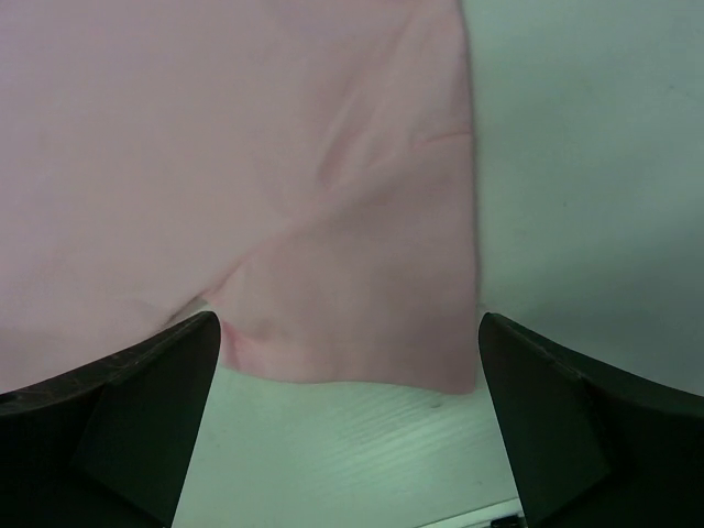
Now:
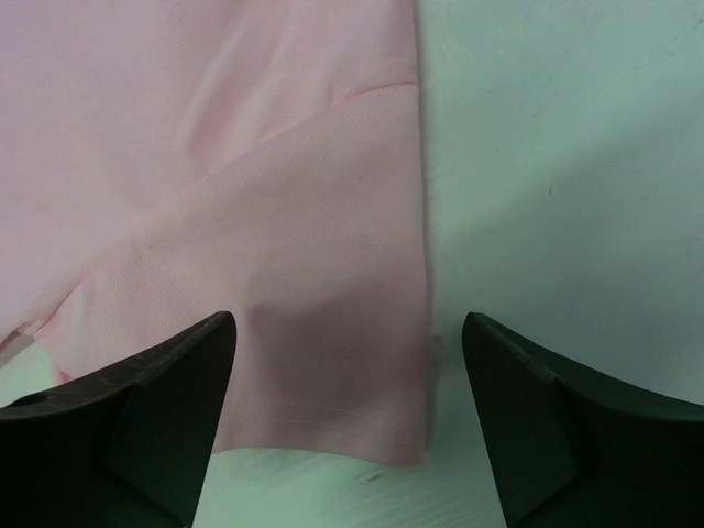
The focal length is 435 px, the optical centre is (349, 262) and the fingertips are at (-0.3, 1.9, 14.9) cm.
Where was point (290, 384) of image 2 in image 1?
[377, 338]
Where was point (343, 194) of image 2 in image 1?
[419, 207]
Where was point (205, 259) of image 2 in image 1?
[324, 250]
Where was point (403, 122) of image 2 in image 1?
[460, 159]
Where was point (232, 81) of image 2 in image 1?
[348, 130]
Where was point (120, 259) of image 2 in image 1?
[269, 249]
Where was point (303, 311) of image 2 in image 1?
[387, 287]
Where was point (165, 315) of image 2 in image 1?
[297, 287]
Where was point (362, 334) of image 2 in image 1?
[429, 304]
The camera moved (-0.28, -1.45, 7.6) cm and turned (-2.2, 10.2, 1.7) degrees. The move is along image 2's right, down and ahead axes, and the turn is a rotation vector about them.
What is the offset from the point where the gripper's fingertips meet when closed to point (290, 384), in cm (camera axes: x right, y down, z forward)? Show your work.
Same point in image 1: (377, 338)
Lens distortion: small
Corrected for the turn = (377, 338) rotated by (2.2, -10.2, -1.7) degrees = (301, 321)
Shift in y = 321 - 384 = -63 px
Pixels from centre = 321 - 262 = 59 px
Depth = (focal length * move down - pixels from centre * move ahead) / shift = (435 * (-1.45) - 59 * 7.6) / (-63) = (-630.75 - 448.4) / (-63) = -1079.15 / (-63) = 17.1 cm
Right of the camera = (x - centre x) * depth / focal length = (290 - 349) * 17.1 / 435 = -2.3 cm
Down from the camera = (y - centre y) * depth / focal length = (384 - 262) * 17.1 / 435 = 4.8 cm
Offset = (right, down, depth) - fingertips = (-2.3, 4.8, 17.1) - (-0.3, 1.9, 14.9) = (-2.0, 2.9, 2.2) cm
Between the fingers? no
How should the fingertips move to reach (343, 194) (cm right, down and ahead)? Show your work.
Same point in image 1: (419, 207)
Lens distortion: small
Corrected for the turn = (419, 207) rotated by (2.2, -10.2, -1.7) degrees = (339, 190)
Shift in x = 339 - 343 = -4 px, too small to triangulate
Depth: about 15.5 cm
Right of the camera = (x - centre x) * depth / focal length = (343 - 349) * 15.5 / 435 = -0.2 cm
Down from the camera = (y - centre y) * depth / focal length = (194 - 262) * 15.5 / 435 = -2.4 cm
Offset = (right, down, depth) - fingertips = (-0.2, -2.4, 15.5) - (-0.3, 1.9, 14.9) = (0.1, -4.3, 0.6) cm
Between the fingers? no
